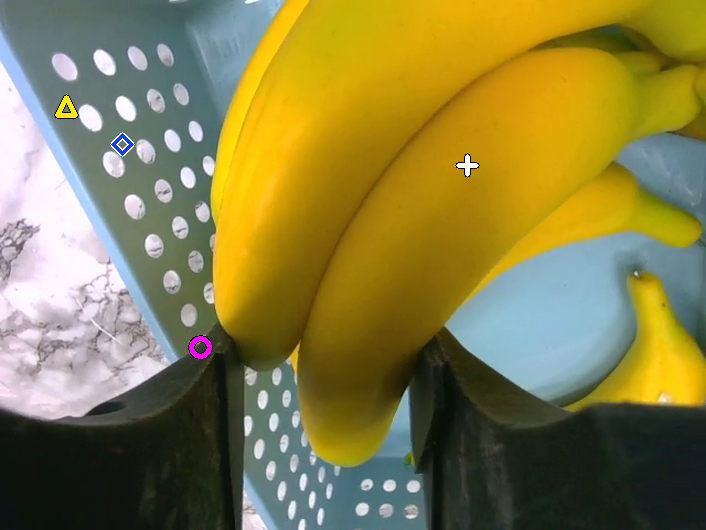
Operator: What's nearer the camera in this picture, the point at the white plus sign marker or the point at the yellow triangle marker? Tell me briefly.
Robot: It looks like the point at the white plus sign marker is nearer.
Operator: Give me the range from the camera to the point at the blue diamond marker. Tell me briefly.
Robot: 5.8 inches or so.
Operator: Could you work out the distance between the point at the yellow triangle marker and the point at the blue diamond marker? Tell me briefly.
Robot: Roughly 0.8 inches.
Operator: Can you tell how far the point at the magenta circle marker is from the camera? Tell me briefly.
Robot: 4.2 inches or so.
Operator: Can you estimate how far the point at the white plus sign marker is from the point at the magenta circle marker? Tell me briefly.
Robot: Close to 2.9 inches.
